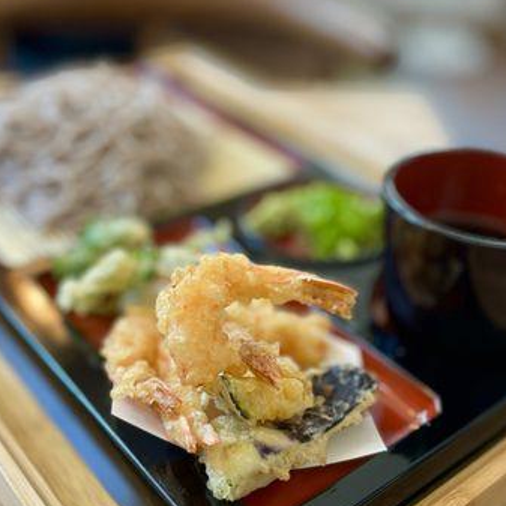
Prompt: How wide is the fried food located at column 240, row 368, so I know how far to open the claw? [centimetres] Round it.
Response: My estimate is 10 centimetres.

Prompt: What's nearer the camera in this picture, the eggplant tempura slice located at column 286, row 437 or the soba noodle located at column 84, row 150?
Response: the eggplant tempura slice

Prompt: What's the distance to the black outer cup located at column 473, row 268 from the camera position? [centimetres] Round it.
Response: Estimated at 49 centimetres.

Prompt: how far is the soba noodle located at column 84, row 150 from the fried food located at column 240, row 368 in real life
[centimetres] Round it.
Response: The distance is about 27 centimetres.

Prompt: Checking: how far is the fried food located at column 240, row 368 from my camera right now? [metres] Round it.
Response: Approximately 0.45 metres.

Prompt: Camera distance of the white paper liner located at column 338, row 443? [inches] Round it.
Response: It's 18 inches away.

